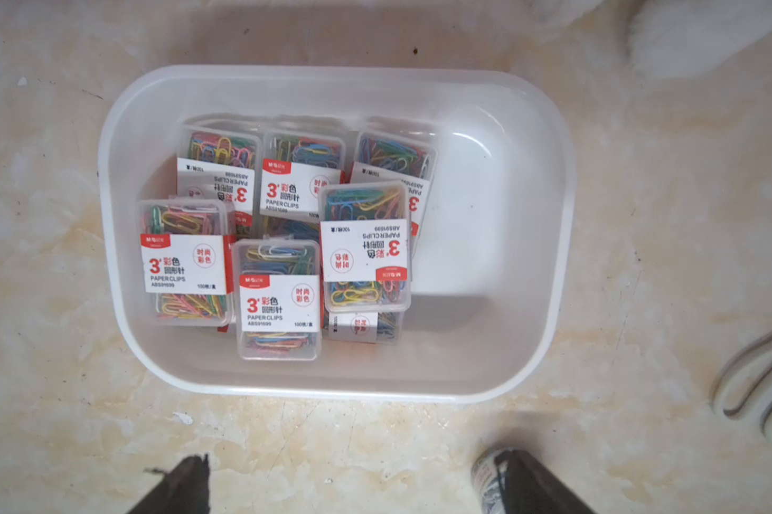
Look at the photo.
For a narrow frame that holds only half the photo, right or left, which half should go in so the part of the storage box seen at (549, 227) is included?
right

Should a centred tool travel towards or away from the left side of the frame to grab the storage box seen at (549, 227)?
away from

